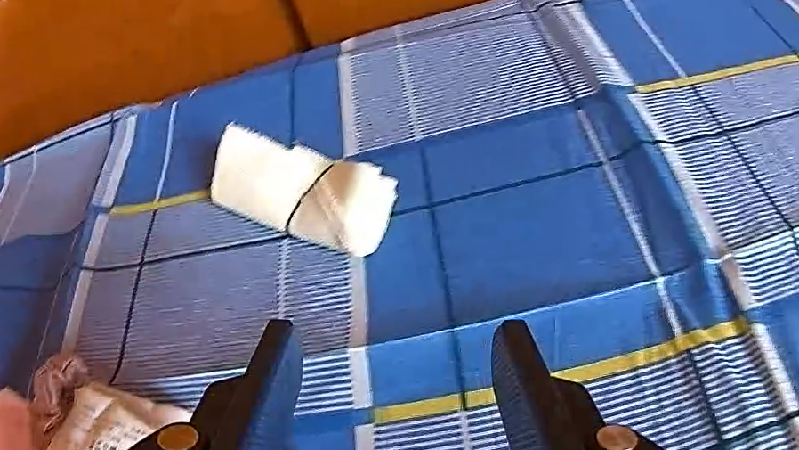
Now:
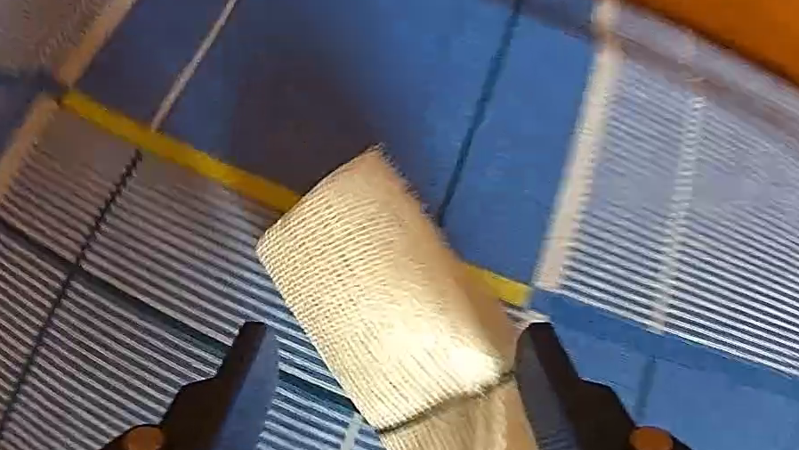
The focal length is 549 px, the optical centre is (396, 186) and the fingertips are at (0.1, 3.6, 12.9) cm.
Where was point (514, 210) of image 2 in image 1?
[325, 137]
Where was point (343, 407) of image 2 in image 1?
[279, 239]
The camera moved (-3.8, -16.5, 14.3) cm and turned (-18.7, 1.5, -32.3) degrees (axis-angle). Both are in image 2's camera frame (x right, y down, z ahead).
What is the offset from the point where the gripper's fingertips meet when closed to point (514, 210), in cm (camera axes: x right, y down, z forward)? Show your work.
Match in image 1: (325, 137)
Lens distortion: small
Corrected for the turn = (325, 137) rotated by (18.7, -1.5, 32.3) degrees = (397, -86)
Shift in y = -86 - 210 = -296 px
Pixels from centre = -86 - 186 = -272 px
Depth = (focal length × move down - pixels from centre × move ahead) / shift = (549 × (-16.5) - (-272) × 14.3) / (-296) = (-9058.5 - (-3889.6)) / (-296) = -5168.9 / (-296) = 17.5 cm
Right of the camera = (x - centre x) × depth / focal length = (514 - 396) × 17.5 / 549 = 3.8 cm
Down from the camera = (y - centre y) × depth / focal length = (210 - 186) × 17.5 / 549 = 0.8 cm
Offset = (right, down, depth) - fingertips = (3.8, 0.8, 17.5) - (0.1, 3.6, 12.9) = (3.7, -2.8, 4.6) cm
Would the fingertips close on that exact spot? no
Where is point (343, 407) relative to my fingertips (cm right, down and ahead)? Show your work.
Match in image 1: (279, 239)
Lens distortion: small
Corrected for the turn = (279, 239) rotated by (18.7, -1.5, 32.3) degrees = (300, -13)
Shift in y = -13 - 407 = -420 px
Pixels from centre = -13 - 186 = -199 px
Depth = (focal length × move down - pixels from centre × move ahead) / shift = (549 × (-16.5) - (-199) × 14.3) / (-420) = (-9058.5 - (-2845.7)) / (-420) = -6212.8 / (-420) = 14.8 cm
Right of the camera ≈ -1.5 cm
Down from the camera ≈ 6.3 cm
Offset = (right, down, depth) - fingertips = (-1.5, 6.3, 14.8) - (0.1, 3.6, 12.9) = (-1.6, 2.7, 1.9) cm
Would the fingertips close on that exact spot? no
